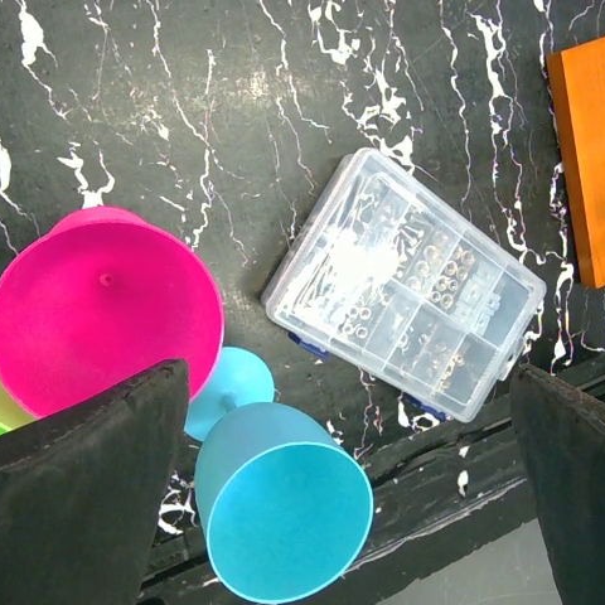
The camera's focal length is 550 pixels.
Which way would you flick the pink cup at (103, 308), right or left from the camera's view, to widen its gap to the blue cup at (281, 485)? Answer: Left
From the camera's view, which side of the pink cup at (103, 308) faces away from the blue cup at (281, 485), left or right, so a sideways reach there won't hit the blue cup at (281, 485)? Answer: Left
